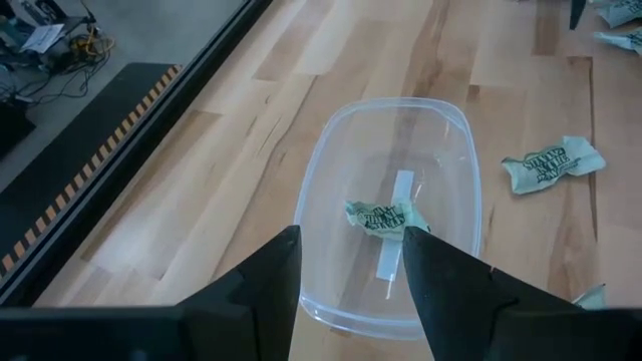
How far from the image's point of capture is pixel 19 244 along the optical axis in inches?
57.46

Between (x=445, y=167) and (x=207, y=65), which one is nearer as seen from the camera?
(x=445, y=167)

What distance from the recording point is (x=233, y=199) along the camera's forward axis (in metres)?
0.263

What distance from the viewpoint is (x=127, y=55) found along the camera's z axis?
7.369 ft

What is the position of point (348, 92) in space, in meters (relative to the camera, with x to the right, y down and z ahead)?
(0.023, -0.085, 0.303)

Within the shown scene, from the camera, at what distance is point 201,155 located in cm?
30.0

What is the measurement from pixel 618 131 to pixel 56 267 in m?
0.432

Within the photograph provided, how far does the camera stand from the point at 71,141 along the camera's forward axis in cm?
182.2

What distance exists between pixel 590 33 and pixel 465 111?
0.137 m

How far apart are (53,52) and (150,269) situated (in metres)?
2.966

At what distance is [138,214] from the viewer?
10.89 inches

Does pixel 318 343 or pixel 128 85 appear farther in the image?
pixel 128 85

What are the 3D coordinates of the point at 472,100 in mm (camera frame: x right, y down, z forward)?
(122, -68, 264)

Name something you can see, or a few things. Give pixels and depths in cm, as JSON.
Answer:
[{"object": "tub", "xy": [456, 160], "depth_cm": 23.6}]

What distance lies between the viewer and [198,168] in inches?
11.47

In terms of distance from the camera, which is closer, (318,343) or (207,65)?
(318,343)

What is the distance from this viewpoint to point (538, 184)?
0.208m

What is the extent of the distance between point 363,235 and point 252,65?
246 mm
